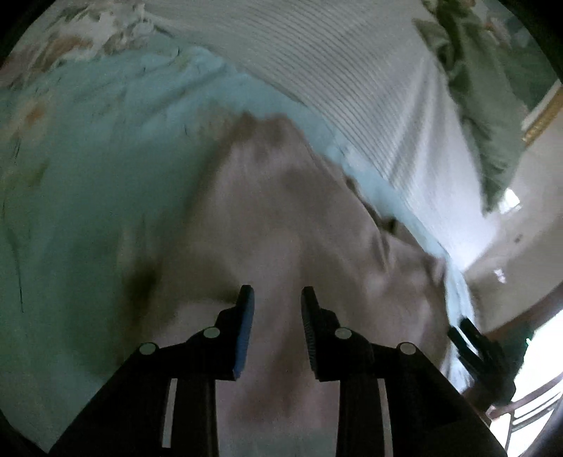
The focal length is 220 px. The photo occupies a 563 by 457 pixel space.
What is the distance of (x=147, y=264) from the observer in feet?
0.449

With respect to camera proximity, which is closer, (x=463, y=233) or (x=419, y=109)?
(x=419, y=109)

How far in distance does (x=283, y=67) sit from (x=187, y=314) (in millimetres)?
372

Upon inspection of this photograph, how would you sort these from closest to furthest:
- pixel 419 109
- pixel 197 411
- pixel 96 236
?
pixel 197 411 < pixel 96 236 < pixel 419 109

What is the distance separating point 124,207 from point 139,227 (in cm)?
2.3

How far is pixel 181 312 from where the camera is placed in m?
0.127

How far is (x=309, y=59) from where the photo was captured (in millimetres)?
265

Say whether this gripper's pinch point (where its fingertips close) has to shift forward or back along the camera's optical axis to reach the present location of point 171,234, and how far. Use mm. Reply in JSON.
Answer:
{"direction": "forward", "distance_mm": 25}

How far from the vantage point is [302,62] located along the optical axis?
0.270 meters

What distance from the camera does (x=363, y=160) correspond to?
0.408 meters

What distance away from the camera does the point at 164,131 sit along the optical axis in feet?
0.607

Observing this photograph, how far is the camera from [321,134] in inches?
13.58

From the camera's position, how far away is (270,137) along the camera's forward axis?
0.253 m

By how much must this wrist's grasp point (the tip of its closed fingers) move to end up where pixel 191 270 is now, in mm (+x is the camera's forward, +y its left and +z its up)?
(15, 61, 11)

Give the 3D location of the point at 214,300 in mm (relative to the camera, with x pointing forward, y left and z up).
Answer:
(142, 44, -44)

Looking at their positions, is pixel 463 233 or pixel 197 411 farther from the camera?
pixel 463 233

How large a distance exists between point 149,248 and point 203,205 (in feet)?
0.189

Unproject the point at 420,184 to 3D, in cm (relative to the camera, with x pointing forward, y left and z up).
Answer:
(43.7, -34.8, 12.7)

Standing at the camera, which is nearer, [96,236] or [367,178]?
[96,236]

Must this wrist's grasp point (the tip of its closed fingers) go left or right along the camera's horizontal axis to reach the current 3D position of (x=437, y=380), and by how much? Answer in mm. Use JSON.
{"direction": "right", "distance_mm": 54}

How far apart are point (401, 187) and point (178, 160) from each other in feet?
1.553

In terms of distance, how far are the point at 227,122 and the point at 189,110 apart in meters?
0.051

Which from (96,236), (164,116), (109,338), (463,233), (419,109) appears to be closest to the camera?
(109,338)

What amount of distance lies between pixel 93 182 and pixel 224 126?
0.164 m

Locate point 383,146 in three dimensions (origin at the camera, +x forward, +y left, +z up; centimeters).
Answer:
(37.9, -21.6, 18.4)

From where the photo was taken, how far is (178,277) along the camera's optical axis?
14.0cm

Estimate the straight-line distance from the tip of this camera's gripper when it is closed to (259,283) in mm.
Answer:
40
